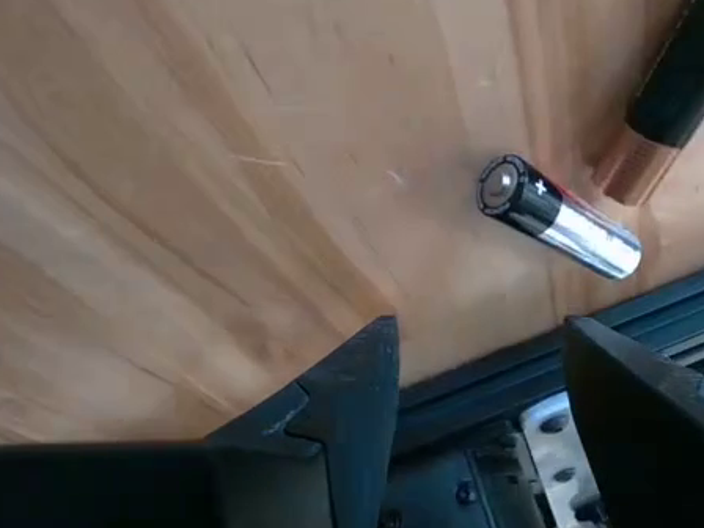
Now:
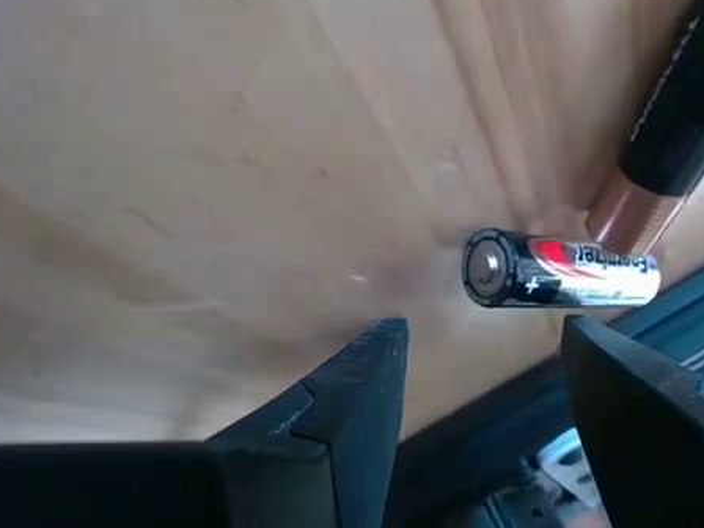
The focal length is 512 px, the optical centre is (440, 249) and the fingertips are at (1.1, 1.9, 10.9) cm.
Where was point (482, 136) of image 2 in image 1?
[515, 57]
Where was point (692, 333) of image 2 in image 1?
[677, 325]
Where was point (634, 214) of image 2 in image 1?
[631, 170]
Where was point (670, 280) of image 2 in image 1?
[660, 278]
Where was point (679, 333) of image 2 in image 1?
[664, 325]
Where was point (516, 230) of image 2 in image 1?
[532, 164]
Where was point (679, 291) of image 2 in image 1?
[668, 290]
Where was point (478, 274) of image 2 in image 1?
[491, 189]
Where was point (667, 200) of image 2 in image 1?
[661, 149]
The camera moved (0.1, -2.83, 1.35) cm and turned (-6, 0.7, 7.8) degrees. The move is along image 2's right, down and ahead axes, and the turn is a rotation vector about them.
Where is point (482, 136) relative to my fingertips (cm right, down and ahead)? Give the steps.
Match in image 1: (515, 57)
Lens distortion: small
With the camera's turn undone = (515, 57) rotated by (6, -0.7, -7.8) degrees = (480, -15)
Disparity in y = -15 - 136 = -151 px
Pixels from centre = -15 - 249 = -264 px
Depth = (focal length · move down - pixels from centre · move ahead) / disparity = (512 · (-2.83) - (-264) · 1.35) / (-151) = (-1448.96 - (-356.4)) / (-151) = -1092.56 / (-151) = 7.2 cm
Right of the camera = (x - centre x) · depth / focal length = (482 - 440) · 7.2 / 512 = 0.6 cm
Down from the camera = (y - centre y) · depth / focal length = (136 - 249) · 7.2 / 512 = -1.6 cm
Offset = (right, down, depth) - fingertips = (0.6, -1.6, 7.2) - (1.1, 1.9, 10.9) = (-0.5, -3.5, -3.7) cm
Would closing now pinch that exact spot? no
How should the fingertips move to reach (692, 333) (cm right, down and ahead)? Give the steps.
Match in image 1: (677, 325)
Lens distortion: small
With the camera's turn undone = (677, 325) rotated by (6, -0.7, -7.8) degrees = (672, 239)
Disparity in y = 239 - 333 = -94 px
Pixels from centre = 239 - 249 = -10 px
Depth = (focal length · move down - pixels from centre · move ahead) / disparity = (512 · (-2.83) - (-10) · 1.35) / (-94) = (-1448.96 - (-13.5)) / (-94) = -1435.46 / (-94) = 15.3 cm
Right of the camera = (x - centre x) · depth / focal length = (692 - 440) · 15.3 / 512 = 7.5 cm
Down from the camera = (y - centre y) · depth / focal length = (333 - 249) · 15.3 / 512 = 2.5 cm
Offset = (right, down, depth) - fingertips = (7.5, 2.5, 15.3) - (1.1, 1.9, 10.9) = (6.4, 0.6, 4.4) cm
Would closing now pinch that exact spot? no
